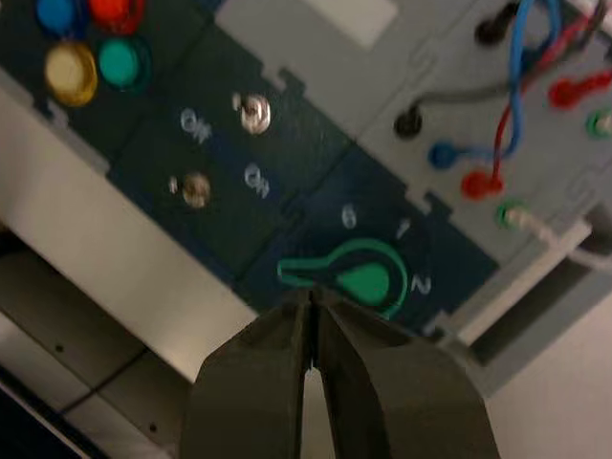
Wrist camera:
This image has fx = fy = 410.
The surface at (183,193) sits 22.5 cm from the camera.
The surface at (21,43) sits 22.7 cm from the camera.
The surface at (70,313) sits 49.1 cm from the camera.
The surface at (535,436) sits 26.3 cm from the camera.
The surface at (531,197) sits 20.1 cm from the camera.
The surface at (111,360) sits 46.9 cm from the camera.
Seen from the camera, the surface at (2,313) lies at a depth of 44.0 cm.
